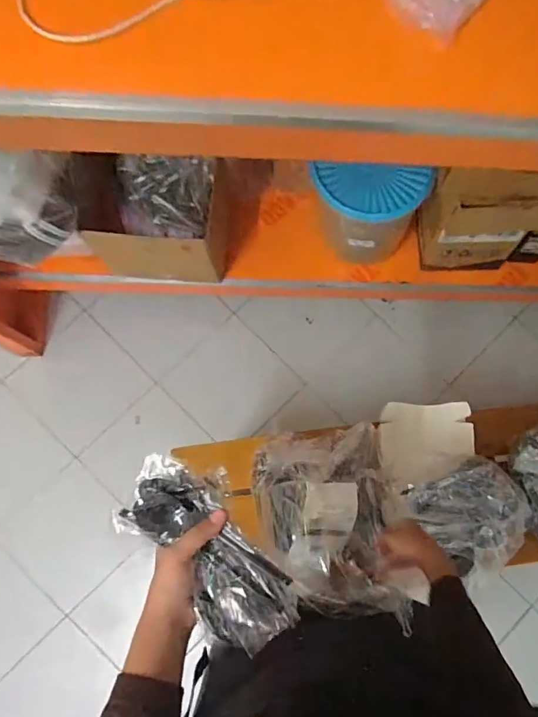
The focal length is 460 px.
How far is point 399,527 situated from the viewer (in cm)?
54.6

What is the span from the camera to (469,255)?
1112mm

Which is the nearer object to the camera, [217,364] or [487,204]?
[487,204]

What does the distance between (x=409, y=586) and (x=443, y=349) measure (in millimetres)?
876

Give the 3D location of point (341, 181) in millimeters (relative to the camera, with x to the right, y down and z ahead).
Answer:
(163, -355, 1028)

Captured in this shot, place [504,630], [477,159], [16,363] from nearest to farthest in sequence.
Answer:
[477,159], [504,630], [16,363]

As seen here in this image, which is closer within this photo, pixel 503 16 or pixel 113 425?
pixel 503 16

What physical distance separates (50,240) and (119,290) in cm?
40.5

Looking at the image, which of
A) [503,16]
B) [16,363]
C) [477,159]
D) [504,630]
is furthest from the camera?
[16,363]

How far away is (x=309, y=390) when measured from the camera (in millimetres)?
1472

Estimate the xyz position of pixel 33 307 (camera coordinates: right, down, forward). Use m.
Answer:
(-0.634, -0.116, 1.425)

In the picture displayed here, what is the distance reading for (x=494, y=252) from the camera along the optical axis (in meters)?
1.13

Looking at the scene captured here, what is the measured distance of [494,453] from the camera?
2.834 feet

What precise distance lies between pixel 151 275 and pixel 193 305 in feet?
0.45

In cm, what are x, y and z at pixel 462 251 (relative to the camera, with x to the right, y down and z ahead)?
(47.0, -24.8, 110.6)

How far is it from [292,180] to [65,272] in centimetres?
65.0

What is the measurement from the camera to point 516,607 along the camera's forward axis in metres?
1.13

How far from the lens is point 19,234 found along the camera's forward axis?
1.03 meters

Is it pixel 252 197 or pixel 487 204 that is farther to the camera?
pixel 252 197

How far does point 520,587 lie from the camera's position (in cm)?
112.3

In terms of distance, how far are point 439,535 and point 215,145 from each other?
95.3 centimetres

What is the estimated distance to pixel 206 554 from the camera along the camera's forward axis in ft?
1.29

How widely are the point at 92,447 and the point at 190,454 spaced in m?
0.59
